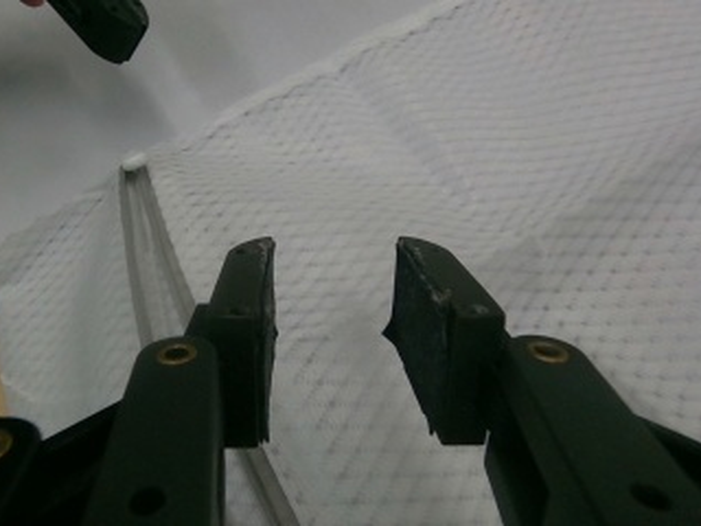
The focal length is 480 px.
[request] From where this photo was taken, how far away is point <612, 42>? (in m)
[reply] 0.220
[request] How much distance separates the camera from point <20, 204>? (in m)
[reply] 0.229
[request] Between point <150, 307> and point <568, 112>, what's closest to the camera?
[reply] point <150, 307>
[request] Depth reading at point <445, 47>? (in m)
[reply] 0.234
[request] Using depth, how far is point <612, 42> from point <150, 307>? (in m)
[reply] 0.227
